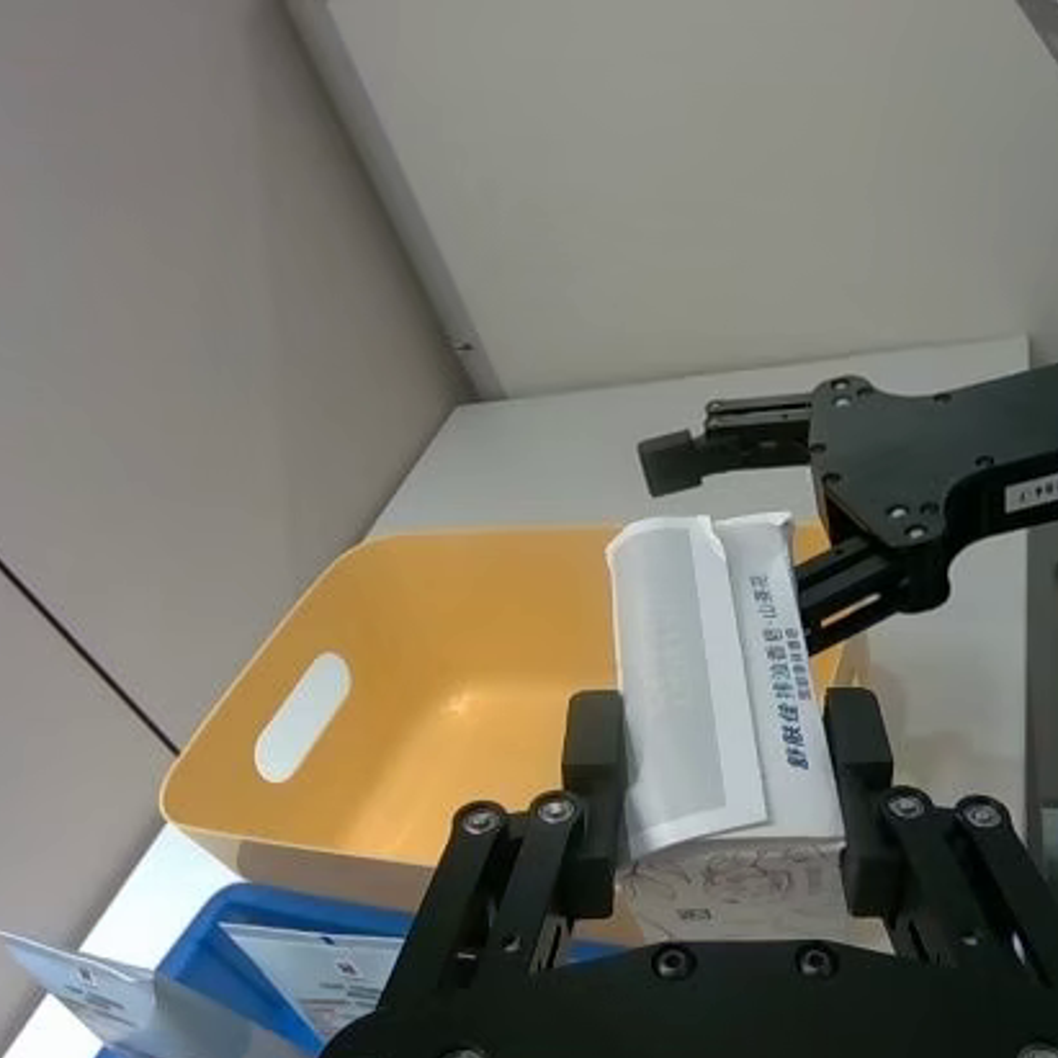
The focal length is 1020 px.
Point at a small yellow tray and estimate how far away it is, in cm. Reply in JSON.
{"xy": [464, 637], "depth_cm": 55.9}
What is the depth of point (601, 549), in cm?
47.5
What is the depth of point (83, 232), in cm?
54.6
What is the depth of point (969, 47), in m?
0.65
